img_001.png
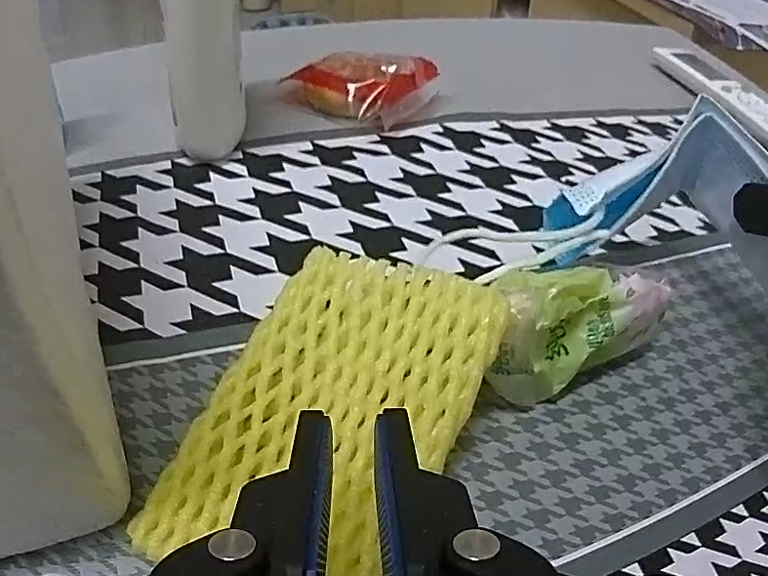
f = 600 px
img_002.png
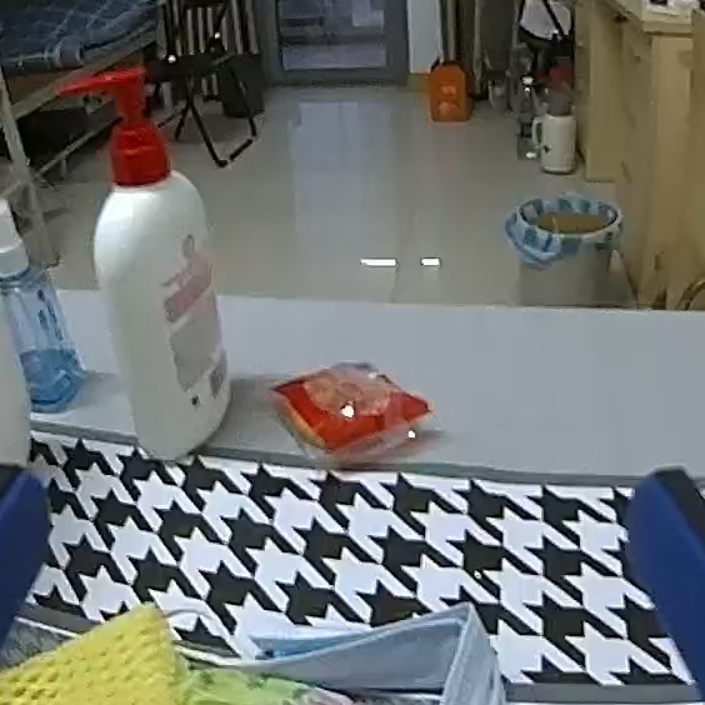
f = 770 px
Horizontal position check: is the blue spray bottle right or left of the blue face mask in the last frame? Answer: left
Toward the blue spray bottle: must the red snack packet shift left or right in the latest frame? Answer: left
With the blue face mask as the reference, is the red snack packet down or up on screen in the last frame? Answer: up
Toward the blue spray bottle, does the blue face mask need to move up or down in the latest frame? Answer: up
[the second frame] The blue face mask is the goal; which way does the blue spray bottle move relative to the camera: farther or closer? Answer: closer
